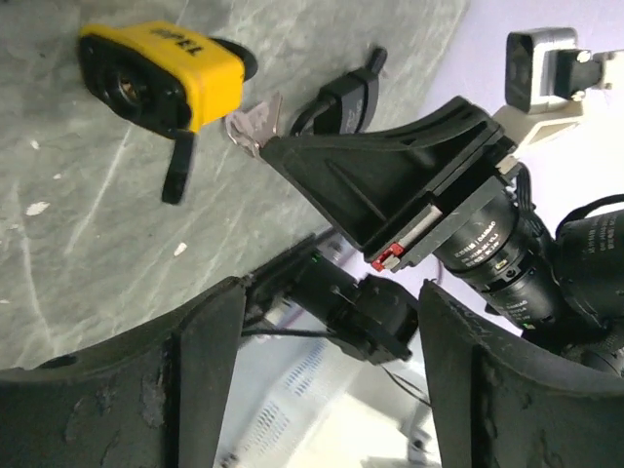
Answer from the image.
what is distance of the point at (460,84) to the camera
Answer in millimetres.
Close to 599mm.
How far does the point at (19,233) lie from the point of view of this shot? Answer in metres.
Roughly 0.179m from the viewpoint.
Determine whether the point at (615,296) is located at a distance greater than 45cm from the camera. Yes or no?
No.
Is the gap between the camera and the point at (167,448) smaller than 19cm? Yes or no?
Yes.
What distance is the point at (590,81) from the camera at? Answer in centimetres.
That's 19.8cm.
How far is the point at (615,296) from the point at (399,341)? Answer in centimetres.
That's roughly 24.2cm.
